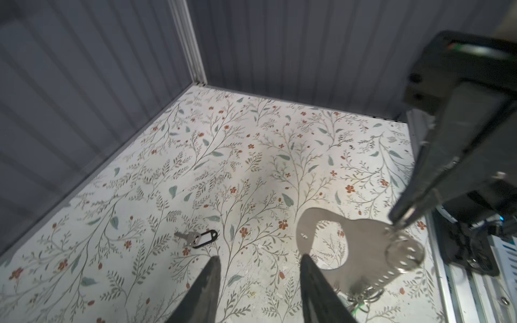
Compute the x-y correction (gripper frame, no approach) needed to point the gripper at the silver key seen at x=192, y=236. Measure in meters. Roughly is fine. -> The in-plane displacement from the gripper axis to the silver key seen at x=192, y=236 amounts to 0.12 meters left and 0.18 meters down.
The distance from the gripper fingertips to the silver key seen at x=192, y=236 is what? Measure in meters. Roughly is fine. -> The fingertips are 0.28 meters from the silver key seen at x=192, y=236.
